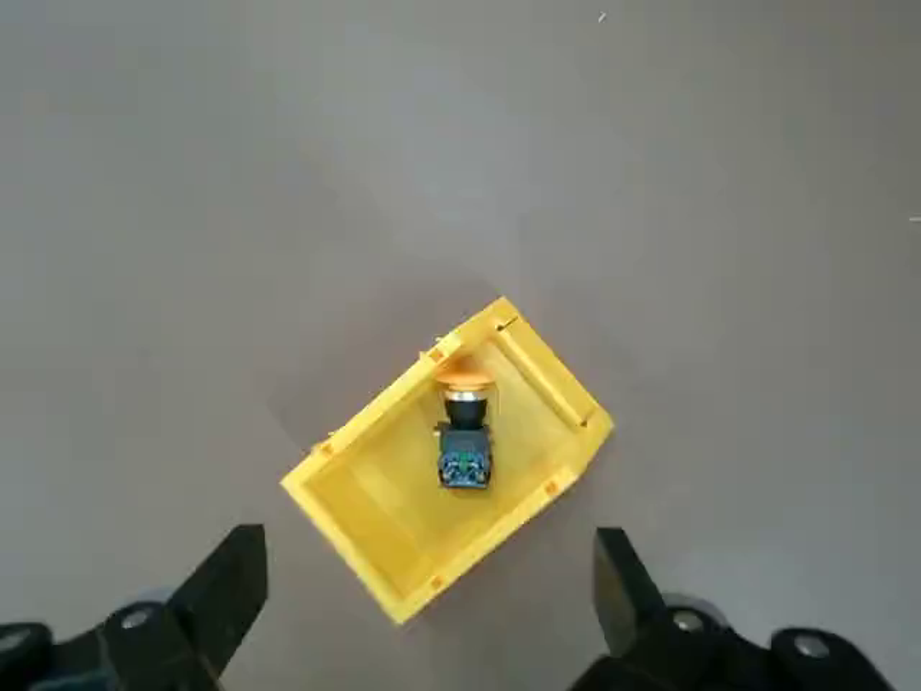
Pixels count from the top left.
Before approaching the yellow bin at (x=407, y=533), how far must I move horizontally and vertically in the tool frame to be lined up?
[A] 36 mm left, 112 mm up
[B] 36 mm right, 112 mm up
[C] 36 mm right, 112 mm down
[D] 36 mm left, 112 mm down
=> D
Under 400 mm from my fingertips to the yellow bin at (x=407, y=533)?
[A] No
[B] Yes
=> B
